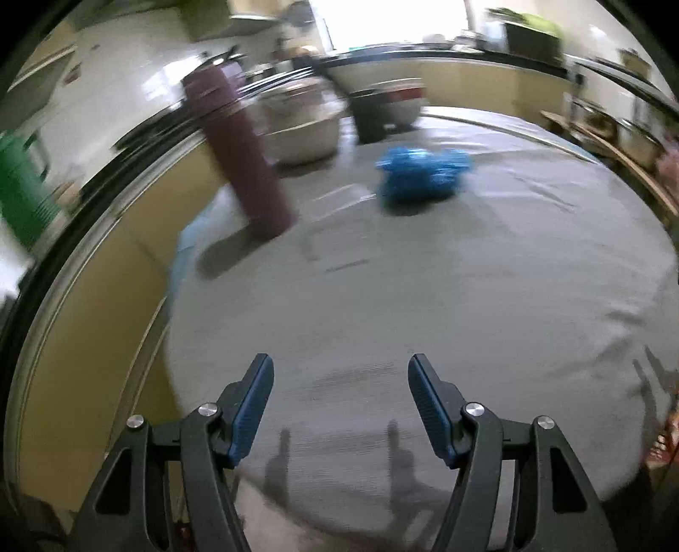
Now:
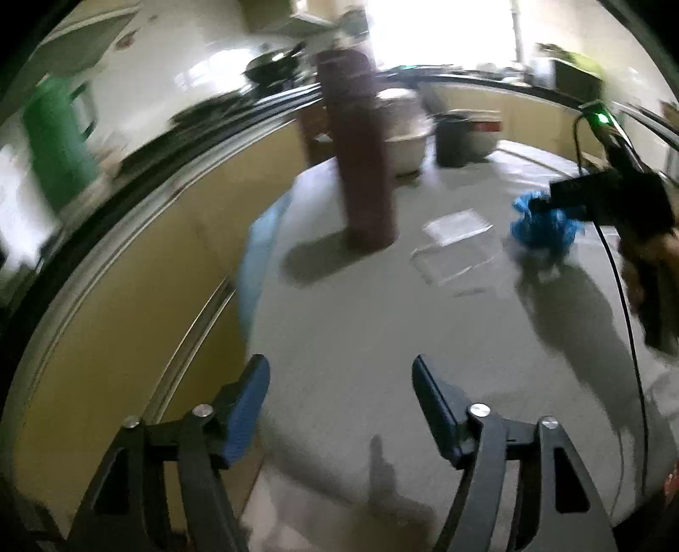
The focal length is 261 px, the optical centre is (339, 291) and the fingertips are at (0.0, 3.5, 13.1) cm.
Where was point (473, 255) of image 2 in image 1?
[357, 226]
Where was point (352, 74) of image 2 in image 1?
[204, 91]
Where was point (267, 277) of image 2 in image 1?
[184, 278]
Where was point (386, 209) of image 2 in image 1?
[273, 198]
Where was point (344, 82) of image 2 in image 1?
[199, 100]
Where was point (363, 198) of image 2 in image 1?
[246, 193]
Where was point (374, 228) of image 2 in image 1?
[265, 217]
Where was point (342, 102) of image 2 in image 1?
[206, 116]
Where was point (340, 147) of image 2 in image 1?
[217, 153]
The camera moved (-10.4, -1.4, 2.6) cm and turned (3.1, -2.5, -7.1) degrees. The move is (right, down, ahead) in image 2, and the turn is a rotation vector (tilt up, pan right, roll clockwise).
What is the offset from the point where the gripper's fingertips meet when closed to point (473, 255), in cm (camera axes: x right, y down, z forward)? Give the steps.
In image 1: (357, 226)
Lens distortion: too large to triangulate
Estimated depth ≈ 26.9 cm
Right of the camera ≈ 15.3 cm
Down from the camera ≈ -4.1 cm
From the fingertips = (right, down, depth) - fingertips = (15.3, -4.1, 26.9) - (0.0, 3.5, 13.1) = (15.3, -7.6, 13.8) cm
Would closing now pinch that exact spot? no
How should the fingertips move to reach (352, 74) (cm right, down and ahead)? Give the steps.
In image 1: (204, 91)
Lens distortion: too large to triangulate
Estimated depth ≈ 15.7 cm
Right of the camera ≈ 1.1 cm
Down from the camera ≈ -17.6 cm
From the fingertips = (right, down, depth) - fingertips = (1.1, -17.6, 15.7) - (0.0, 3.5, 13.1) = (1.1, -21.1, 2.6) cm
Would closing now pinch that exact spot? no
